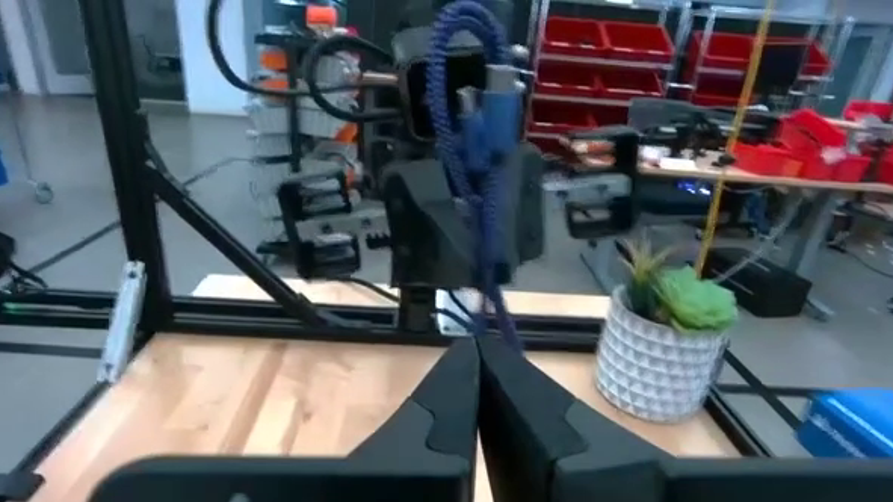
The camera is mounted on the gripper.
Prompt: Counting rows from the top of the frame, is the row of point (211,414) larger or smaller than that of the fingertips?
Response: The row number is larger for point (211,414).

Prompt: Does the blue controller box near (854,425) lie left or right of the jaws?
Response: It's right for the blue controller box near (854,425).

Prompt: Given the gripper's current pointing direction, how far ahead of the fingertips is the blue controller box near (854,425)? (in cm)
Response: 16.1 centimeters from the fingertips.

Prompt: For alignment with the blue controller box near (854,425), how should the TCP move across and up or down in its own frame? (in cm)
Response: You'd move 26.5 centimeters to the right and 14.5 centimeters down.

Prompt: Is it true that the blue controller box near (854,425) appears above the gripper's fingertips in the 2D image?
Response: No.

